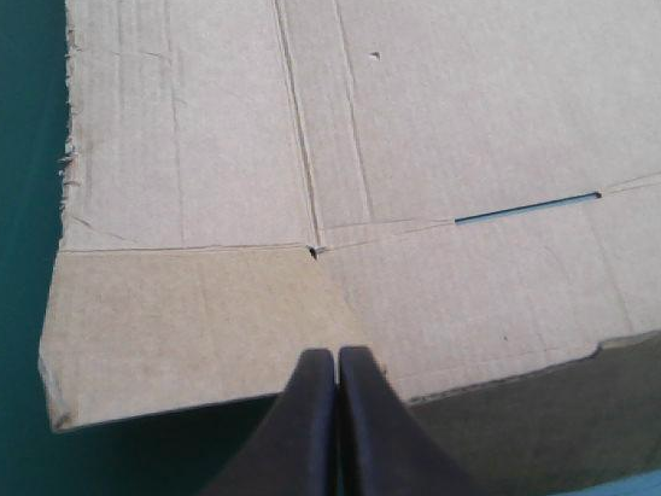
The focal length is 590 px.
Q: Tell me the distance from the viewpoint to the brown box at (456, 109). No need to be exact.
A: approximately 27 centimeters
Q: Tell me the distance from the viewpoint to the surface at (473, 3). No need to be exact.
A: approximately 29 centimeters
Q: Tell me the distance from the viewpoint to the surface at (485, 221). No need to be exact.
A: approximately 25 centimeters
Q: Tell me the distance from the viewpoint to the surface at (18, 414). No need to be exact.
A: approximately 24 centimeters
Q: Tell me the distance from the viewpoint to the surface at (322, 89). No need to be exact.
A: approximately 28 centimeters
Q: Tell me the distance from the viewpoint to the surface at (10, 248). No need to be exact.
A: approximately 26 centimeters
